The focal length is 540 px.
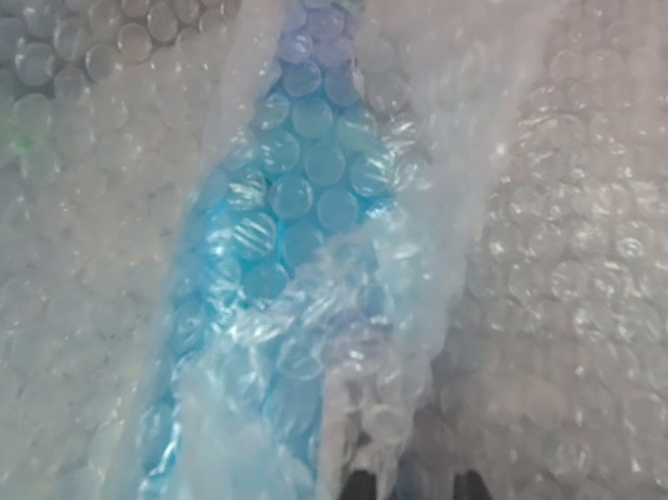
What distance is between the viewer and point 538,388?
133mm

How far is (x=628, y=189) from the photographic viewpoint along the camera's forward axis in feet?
0.44

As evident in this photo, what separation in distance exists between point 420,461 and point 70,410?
0.12 metres

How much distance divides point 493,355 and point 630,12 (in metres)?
0.10

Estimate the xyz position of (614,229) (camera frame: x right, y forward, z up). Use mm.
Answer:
(74, 134, 5)

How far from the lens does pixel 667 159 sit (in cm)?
13.2

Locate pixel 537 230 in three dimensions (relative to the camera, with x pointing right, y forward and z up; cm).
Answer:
(5.7, 14.3, 0.5)

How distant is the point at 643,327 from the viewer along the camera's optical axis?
0.12 metres

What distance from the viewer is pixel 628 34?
14.6cm

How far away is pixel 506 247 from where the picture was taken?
0.15m

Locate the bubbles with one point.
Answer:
[303, 178]

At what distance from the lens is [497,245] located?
0.483 ft

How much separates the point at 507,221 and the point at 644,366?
0.05 meters

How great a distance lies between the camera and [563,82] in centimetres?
15.1

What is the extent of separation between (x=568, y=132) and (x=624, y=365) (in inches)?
2.42
